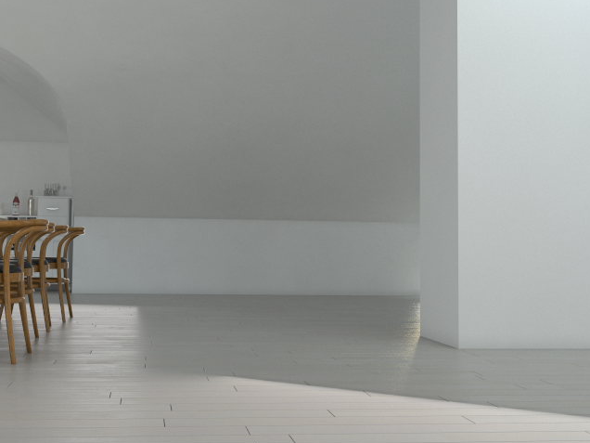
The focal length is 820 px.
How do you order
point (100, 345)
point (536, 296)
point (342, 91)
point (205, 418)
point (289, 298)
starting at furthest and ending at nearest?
point (289, 298) → point (342, 91) → point (536, 296) → point (100, 345) → point (205, 418)

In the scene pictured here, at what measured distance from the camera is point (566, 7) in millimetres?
5311

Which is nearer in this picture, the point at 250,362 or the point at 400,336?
the point at 250,362

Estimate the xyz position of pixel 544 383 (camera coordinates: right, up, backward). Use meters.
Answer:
(1.14, -0.74, -3.90)

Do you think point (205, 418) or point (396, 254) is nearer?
point (205, 418)

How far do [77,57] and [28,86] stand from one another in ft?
4.72

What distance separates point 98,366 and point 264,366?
0.83m

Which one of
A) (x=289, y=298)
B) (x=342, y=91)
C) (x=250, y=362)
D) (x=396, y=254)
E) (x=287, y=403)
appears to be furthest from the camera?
(x=396, y=254)

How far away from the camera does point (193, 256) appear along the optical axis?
9899mm

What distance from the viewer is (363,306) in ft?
27.9

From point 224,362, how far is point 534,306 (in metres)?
2.07

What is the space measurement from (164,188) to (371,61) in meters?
2.85

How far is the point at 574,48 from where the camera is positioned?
17.4 ft

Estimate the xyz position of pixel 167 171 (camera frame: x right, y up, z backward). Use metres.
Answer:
(-1.44, 0.56, -9.18)

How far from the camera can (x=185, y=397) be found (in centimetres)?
332

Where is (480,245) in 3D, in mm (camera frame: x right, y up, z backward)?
(1133, -145, -5160)

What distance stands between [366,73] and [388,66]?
8.8 inches

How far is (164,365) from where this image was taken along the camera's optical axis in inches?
163

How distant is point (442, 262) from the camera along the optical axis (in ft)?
17.7

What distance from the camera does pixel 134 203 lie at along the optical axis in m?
9.58

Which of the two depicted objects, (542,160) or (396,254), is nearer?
(542,160)

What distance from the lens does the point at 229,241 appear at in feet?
32.8

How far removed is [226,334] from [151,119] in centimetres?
360
